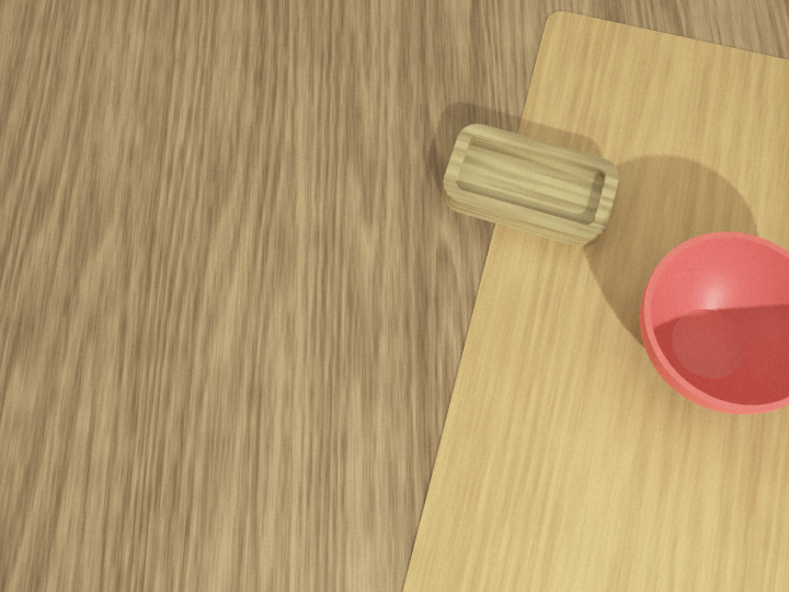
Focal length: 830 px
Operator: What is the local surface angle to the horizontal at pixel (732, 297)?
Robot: 44°
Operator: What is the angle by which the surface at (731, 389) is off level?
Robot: 45°
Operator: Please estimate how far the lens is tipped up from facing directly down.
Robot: 20°
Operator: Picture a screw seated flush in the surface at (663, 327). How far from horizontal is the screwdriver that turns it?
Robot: 47°
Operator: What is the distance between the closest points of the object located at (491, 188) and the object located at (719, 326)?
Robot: 2 in
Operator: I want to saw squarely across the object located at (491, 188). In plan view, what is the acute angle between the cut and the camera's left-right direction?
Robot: 72°
